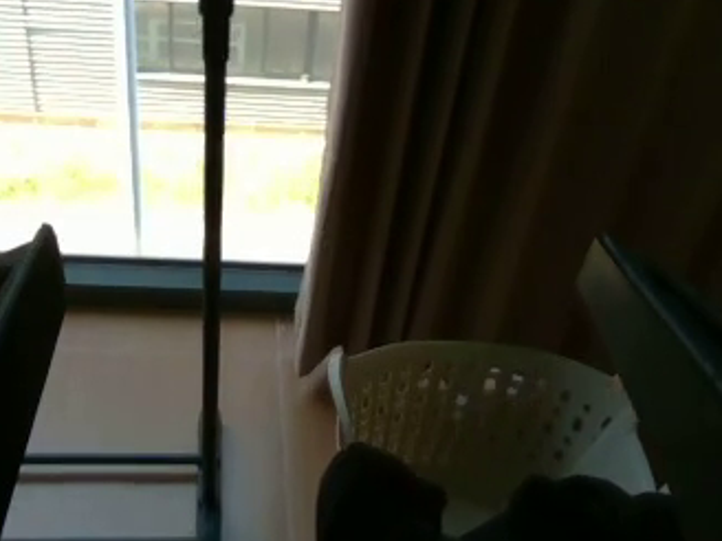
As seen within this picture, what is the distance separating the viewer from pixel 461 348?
3.497ft

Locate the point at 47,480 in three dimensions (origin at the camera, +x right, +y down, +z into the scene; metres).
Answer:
(-0.523, 0.352, 1.124)

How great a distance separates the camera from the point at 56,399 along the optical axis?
1260 mm

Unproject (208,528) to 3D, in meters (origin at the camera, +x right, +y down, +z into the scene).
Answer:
(-0.242, 0.411, 1.097)

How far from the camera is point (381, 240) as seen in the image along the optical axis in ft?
3.852

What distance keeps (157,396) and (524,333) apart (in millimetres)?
727

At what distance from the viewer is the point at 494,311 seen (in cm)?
137.7

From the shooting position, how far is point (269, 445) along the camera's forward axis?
1.274m

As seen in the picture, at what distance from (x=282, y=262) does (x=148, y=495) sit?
0.645m

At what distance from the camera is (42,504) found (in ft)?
3.563

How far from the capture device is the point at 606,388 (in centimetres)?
98.0

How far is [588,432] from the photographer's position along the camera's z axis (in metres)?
1.004

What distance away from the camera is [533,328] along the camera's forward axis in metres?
1.456

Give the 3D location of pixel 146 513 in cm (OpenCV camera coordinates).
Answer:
(-34.8, 39.6, 111.2)
